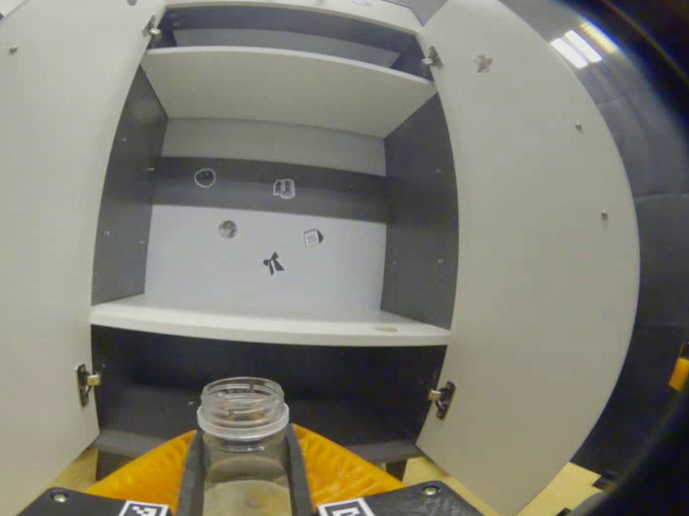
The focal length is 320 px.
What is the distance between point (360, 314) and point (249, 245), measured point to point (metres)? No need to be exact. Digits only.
0.27
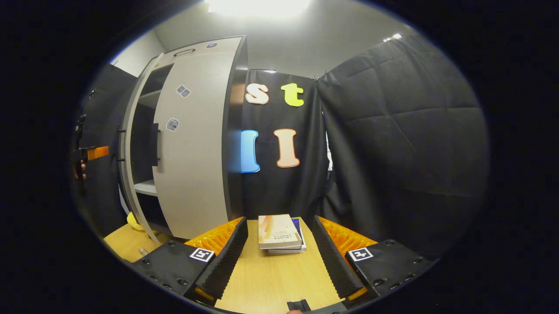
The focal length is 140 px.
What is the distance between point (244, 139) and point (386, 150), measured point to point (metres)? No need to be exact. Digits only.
0.77
